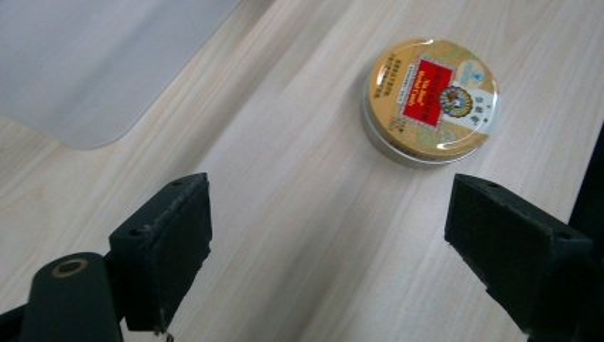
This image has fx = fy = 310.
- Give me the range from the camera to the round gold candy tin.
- 16.1 cm
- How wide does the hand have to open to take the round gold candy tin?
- 7.0 cm
